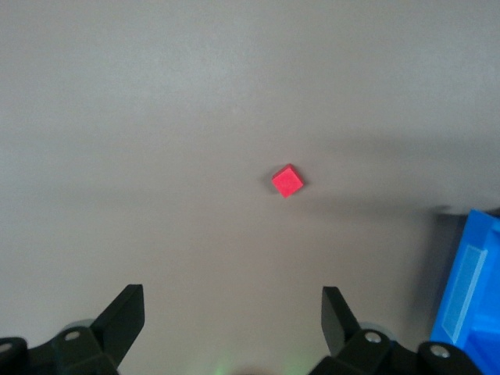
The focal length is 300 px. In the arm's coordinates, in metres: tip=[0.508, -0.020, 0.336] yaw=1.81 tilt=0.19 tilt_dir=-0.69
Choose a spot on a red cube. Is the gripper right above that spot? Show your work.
Red cube: at (287, 180)
Spot straight below the gripper: (276, 189)
Error right in the image ≈ 0.018 m
Error up in the image ≈ 0.019 m
Image right, in the arm's axes = (cos(yaw), sin(yaw)) = (cos(1.81), sin(1.81)) = (-0.237, 0.972)
Image up, in the arm's axes = (-sin(yaw), cos(yaw)) = (-0.972, -0.237)
Move = error right · image right + error up · image up = 0.018 · (-0.237, 0.972) + 0.019 · (-0.972, -0.237) = (-0.023, 0.013) m
Goal = tip + move = (0.508, -0.020) + (-0.023, 0.013) = (0.485, -0.007) m
Length of the move = √((-0.023)² + 0.013²) = 0.026 m
Lined up (within 0.02 m)? 0.026 ≥ 0.02, so no
